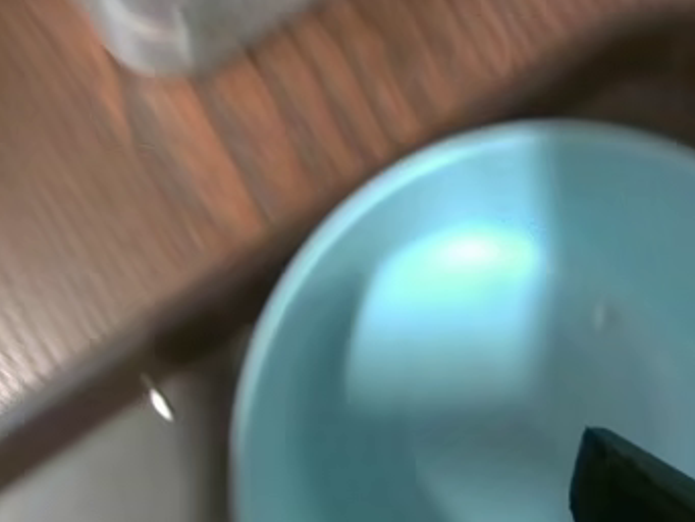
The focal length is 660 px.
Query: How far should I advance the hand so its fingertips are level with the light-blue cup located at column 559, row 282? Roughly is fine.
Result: 7cm or so.
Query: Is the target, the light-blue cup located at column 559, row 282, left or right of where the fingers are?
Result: The answer is right.
